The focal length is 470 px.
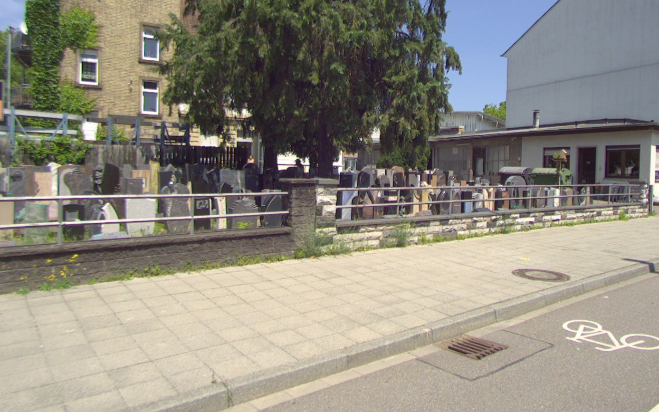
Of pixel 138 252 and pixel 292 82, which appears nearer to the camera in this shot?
pixel 138 252

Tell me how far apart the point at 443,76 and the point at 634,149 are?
19545 millimetres

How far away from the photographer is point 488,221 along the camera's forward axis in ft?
32.4

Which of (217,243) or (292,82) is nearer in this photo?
(217,243)

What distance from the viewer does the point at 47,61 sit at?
25.8 metres

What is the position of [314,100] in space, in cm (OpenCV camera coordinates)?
(-36, -254, 1167)

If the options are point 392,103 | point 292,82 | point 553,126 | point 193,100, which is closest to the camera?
point 392,103

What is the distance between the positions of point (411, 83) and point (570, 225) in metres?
5.22

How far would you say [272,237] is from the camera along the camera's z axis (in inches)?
271

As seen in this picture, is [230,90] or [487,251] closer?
[487,251]

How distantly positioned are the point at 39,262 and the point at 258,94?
304 inches

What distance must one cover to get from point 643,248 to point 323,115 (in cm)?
774

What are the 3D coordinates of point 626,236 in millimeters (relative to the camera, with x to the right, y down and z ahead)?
(6675, 664, 10285)

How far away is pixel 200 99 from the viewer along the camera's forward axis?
1398 cm

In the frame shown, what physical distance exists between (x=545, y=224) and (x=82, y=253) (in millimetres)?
9907

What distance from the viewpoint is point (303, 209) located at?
712cm

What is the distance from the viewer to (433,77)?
1264cm

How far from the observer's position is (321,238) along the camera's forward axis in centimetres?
719

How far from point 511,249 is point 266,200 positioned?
446 centimetres

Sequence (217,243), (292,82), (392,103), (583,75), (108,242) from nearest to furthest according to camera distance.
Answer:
1. (108,242)
2. (217,243)
3. (392,103)
4. (292,82)
5. (583,75)

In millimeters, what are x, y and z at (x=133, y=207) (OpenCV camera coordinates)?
(-3466, 26, 8597)

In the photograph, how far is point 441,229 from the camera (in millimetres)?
9005

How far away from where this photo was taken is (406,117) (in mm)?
11307
